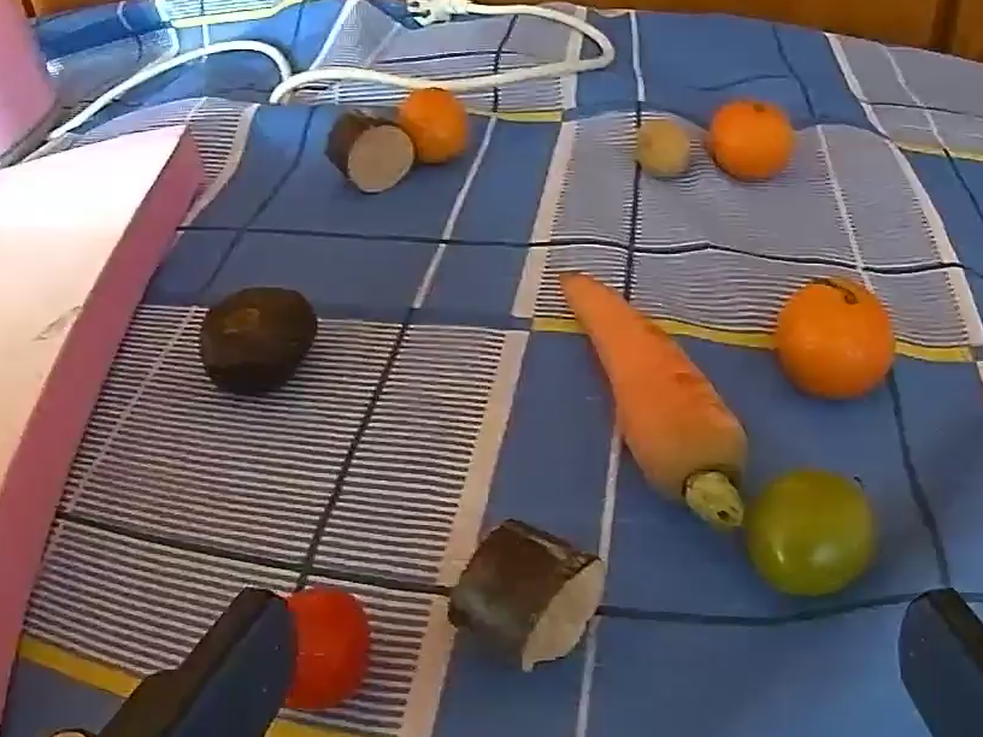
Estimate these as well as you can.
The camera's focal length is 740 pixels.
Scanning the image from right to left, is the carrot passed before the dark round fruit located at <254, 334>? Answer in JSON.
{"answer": "yes"}

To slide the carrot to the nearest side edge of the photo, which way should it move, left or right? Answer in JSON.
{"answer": "right"}

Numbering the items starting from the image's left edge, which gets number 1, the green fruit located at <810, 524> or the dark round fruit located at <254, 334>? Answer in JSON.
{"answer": "the dark round fruit"}

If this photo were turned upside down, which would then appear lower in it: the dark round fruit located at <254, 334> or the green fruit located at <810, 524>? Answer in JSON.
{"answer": "the dark round fruit"}

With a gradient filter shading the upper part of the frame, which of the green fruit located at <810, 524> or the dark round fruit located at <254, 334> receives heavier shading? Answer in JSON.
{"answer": "the dark round fruit"}

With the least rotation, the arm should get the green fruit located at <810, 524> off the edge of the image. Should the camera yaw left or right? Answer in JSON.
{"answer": "left"}

